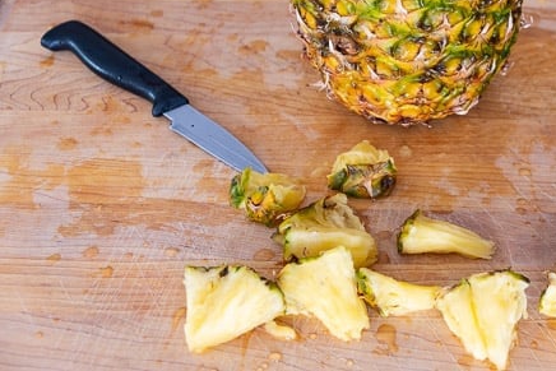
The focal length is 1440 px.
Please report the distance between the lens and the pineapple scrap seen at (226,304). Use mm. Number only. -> 702
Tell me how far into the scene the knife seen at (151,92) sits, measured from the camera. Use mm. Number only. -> 815
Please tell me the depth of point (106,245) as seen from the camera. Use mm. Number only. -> 749
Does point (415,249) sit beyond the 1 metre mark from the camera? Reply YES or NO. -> NO.
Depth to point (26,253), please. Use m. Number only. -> 0.745
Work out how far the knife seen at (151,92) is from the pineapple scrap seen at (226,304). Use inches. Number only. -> 6.4
